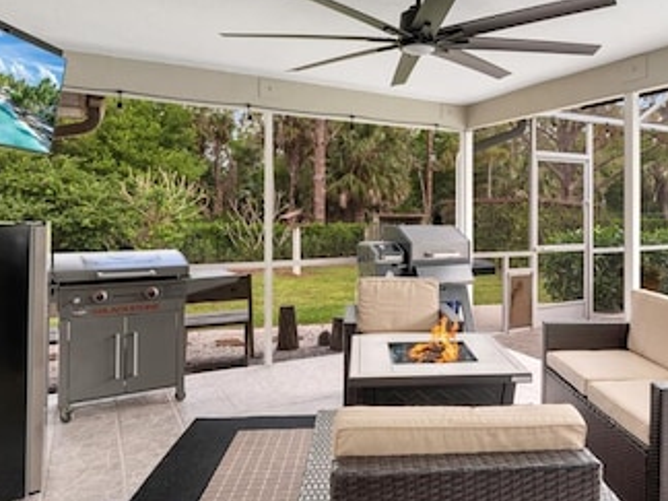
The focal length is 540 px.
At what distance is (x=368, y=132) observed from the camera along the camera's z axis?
8266 millimetres

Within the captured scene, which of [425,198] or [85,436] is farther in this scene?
[425,198]

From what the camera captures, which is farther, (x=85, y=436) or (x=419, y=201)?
(x=419, y=201)

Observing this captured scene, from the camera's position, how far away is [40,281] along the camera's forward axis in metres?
3.05

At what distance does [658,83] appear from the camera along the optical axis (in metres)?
3.96

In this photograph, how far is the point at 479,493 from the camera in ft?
4.47

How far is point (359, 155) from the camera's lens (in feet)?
27.4

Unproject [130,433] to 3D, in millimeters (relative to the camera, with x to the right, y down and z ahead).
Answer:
(-1252, 1155, 3800)

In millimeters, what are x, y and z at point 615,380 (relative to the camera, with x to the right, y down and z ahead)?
(1491, 680, 2722)

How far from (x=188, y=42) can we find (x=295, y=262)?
2.31 metres

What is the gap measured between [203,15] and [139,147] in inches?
149

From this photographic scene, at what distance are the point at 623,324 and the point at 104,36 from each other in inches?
167

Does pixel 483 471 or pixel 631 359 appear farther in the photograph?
pixel 631 359

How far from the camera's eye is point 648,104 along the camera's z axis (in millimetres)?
5853

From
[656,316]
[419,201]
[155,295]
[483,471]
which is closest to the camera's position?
[483,471]

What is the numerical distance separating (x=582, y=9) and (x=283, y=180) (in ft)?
20.8

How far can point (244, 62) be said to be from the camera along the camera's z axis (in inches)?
190

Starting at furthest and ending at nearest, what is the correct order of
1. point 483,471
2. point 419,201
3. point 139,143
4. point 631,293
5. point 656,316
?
point 419,201, point 139,143, point 631,293, point 656,316, point 483,471

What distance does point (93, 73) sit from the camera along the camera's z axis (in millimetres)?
4754

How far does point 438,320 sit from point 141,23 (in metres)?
2.93

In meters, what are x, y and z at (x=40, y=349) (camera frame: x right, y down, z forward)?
(-1.45, 0.49, 3.06)

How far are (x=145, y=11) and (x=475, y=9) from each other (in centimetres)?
215

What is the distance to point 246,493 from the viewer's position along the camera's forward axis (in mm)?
2871
